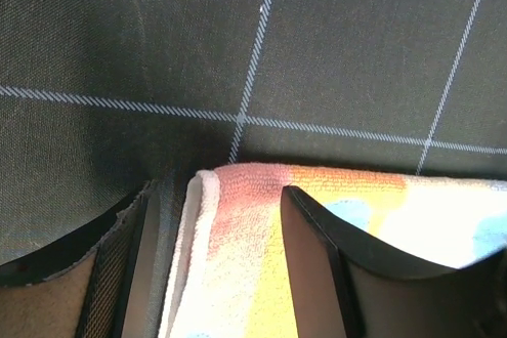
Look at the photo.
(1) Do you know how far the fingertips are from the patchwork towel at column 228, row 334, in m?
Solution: I'd put it at 0.074 metres.
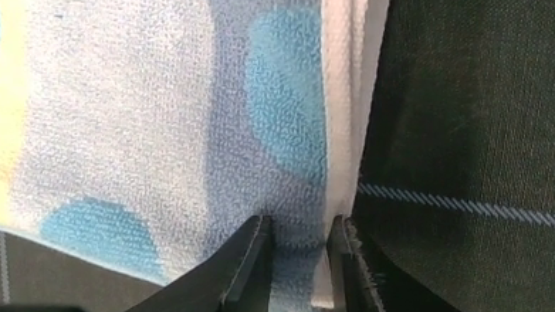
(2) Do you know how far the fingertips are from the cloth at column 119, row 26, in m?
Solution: I'd put it at 0.074 metres.
